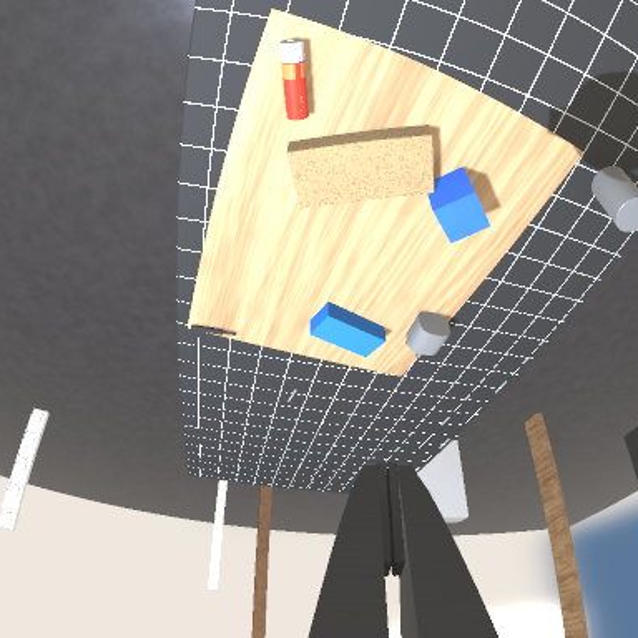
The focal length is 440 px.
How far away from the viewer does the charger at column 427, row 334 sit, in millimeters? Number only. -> 499
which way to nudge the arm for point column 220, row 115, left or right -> left
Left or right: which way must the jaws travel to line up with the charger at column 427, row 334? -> right
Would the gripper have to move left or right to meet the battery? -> left
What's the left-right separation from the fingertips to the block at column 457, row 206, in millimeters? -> right 86
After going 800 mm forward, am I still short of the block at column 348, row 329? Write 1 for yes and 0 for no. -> 0
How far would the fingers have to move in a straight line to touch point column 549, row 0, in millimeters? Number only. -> 357
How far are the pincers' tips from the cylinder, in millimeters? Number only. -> 370
